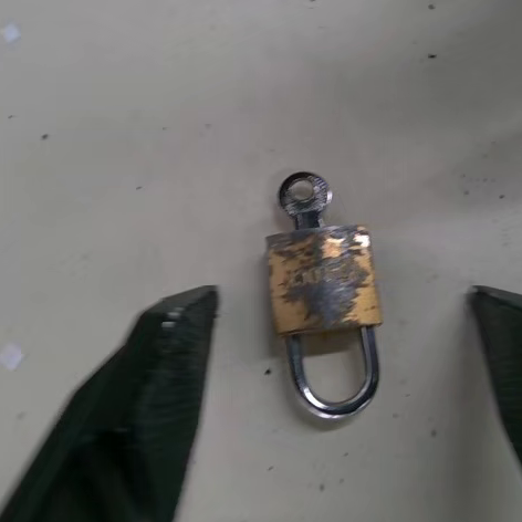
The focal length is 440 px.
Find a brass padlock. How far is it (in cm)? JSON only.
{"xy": [322, 273], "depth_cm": 9.6}
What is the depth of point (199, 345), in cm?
9.2
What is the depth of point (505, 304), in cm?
9.0
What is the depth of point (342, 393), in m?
0.10
